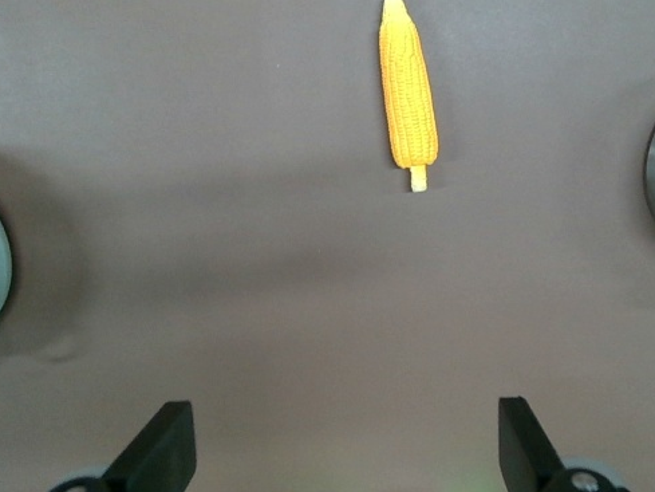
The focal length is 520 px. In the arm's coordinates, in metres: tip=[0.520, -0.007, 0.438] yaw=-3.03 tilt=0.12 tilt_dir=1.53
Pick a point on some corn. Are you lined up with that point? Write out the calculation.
Corn: pixel (410, 114)
Going straight down, the gripper lands at: (375, 181)
Offset right in the image ≈ 0.038 m
Offset up in the image ≈ 0.076 m
Image right, in the arm's axes = (cos(yaw), sin(yaw)) = (cos(-3.03), sin(-3.03)) = (-0.994, -0.111)
Image up, in the arm's axes = (-sin(yaw), cos(yaw)) = (0.111, -0.994)
Move = offset right × image right + offset up × image up = 0.038 × (-0.994, -0.111) + 0.076 × (0.111, -0.994) = (-0.029, -0.080) m
Goal = tip + move = (0.520, -0.007) + (-0.029, -0.080) = (0.491, -0.087) m
Distance to move = √((-0.029)² + (-0.080)²) = 0.085 m
Lined up (within 0.02 m)? 0.085 ≥ 0.02, so no
